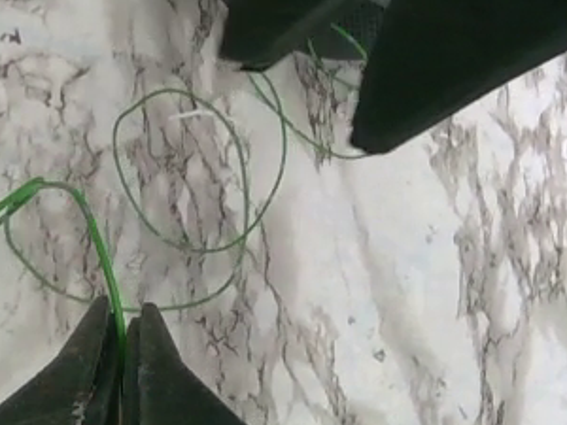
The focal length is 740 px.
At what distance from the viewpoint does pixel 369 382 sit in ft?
1.30

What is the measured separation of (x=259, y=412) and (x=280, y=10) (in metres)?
0.25

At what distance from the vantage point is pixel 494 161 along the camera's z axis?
0.48m

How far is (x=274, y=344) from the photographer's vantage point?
36.9 cm

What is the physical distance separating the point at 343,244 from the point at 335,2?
266mm

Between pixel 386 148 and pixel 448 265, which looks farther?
pixel 448 265

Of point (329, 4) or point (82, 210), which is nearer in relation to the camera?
point (329, 4)

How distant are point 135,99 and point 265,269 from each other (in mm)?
106

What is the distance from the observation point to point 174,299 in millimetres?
343

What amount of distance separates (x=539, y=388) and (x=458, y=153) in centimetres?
14.8

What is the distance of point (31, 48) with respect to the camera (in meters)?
0.32

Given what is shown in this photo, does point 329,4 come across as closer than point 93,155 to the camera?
Yes

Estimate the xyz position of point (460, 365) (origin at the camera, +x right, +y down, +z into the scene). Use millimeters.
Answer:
(98, 86, 435)

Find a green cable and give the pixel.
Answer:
(89, 216)

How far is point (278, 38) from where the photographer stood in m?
0.15

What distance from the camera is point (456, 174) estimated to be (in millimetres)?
459

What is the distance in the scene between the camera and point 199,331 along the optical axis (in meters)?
0.35

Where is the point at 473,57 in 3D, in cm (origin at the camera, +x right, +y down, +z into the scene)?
(4.9, -4.1, 20.6)
